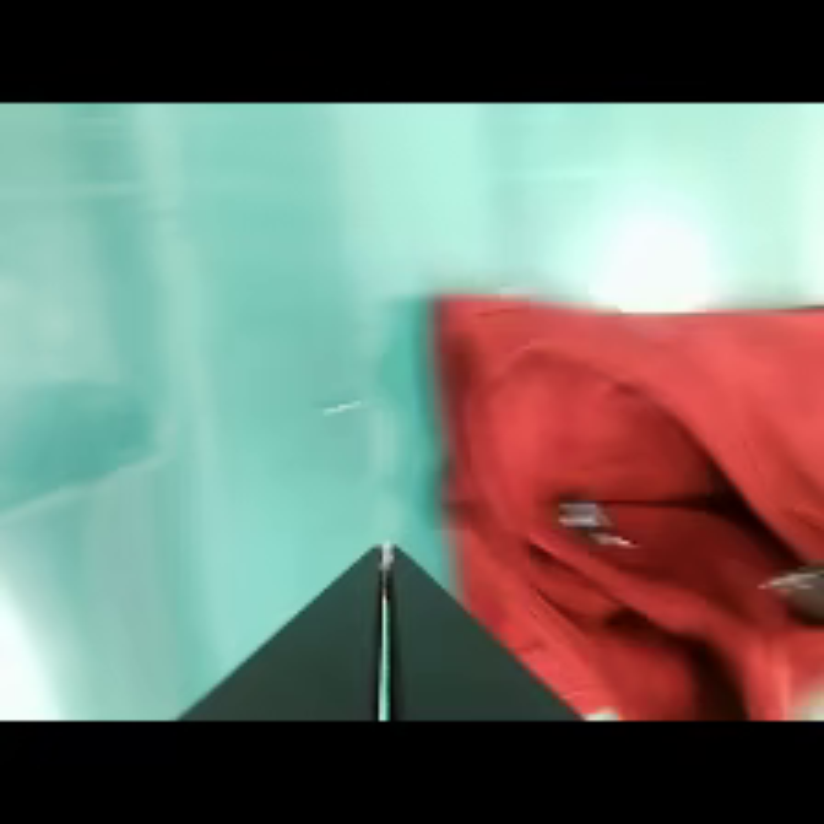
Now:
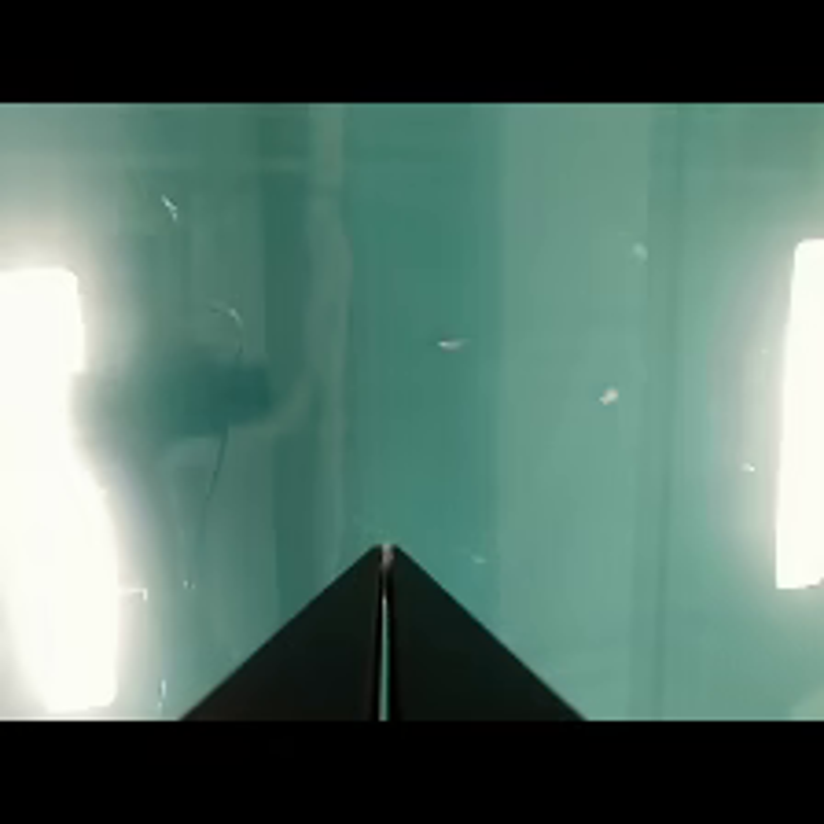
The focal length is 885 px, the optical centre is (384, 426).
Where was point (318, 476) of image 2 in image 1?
[212, 566]
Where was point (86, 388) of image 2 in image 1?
out of view
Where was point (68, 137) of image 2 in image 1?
out of view
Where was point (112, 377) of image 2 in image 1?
out of view
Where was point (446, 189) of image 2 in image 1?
[320, 246]
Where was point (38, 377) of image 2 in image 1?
out of view
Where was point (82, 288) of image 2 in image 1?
out of view
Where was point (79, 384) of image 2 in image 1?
out of view
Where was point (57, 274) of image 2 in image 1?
out of view
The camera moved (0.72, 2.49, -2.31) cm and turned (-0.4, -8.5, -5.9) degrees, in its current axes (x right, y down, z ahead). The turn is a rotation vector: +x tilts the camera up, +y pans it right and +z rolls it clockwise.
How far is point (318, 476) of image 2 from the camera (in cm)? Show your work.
In image 1: (212, 566)
Lens distortion: small
Corrected for the turn = (212, 566) rotated by (0.4, 8.5, 5.9) degrees = (332, 546)
Parallax in y = 546 − 476 = 70 px
Pixels from centre = 546 − 426 = 120 px
Depth = (focal length × move down − pixels from centre × move ahead) ÷ parallax = (885 × 2.49 − 120 × (-2.31)) ÷ 70 = (2203.65 − (-277.2)) ÷ 70 = 2480.85 ÷ 70 = 35.4 cm
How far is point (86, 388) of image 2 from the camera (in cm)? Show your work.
In image 1: out of view, so can't triangulate
Estimated depth ≈ 32.6 cm
